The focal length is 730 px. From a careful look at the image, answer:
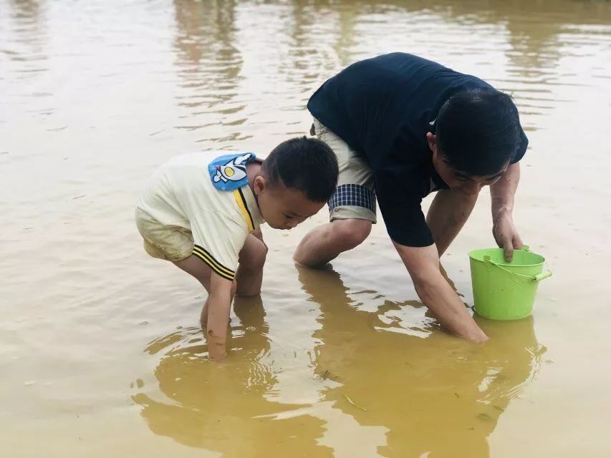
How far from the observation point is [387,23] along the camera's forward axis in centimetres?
1188

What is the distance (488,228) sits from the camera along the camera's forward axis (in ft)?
14.0

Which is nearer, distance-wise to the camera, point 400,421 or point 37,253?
point 400,421

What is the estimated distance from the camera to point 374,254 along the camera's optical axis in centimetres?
403

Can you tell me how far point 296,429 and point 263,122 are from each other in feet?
13.7

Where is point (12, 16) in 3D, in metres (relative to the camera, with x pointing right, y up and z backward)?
(-5.53, 4.01, -13.87)

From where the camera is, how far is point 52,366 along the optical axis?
114 inches

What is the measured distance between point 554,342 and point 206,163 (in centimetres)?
160

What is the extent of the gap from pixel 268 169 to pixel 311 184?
213mm

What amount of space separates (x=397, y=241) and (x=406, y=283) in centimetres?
72

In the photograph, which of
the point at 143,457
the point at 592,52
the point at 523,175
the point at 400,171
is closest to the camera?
the point at 143,457

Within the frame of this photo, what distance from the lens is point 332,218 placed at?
3.49m

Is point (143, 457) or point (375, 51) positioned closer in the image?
point (143, 457)

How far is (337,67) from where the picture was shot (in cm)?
848

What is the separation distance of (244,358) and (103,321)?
72 cm

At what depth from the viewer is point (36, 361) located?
115 inches

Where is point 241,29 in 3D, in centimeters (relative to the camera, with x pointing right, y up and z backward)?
(-102, 318, -1172)

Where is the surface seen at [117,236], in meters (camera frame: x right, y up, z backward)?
(-1.07, -0.04, -4.19)

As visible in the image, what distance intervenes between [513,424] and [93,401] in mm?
1475

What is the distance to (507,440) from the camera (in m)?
2.38

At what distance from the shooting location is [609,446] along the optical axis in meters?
2.34

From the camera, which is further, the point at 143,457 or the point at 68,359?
the point at 68,359

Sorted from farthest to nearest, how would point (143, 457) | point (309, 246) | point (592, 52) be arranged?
1. point (592, 52)
2. point (309, 246)
3. point (143, 457)
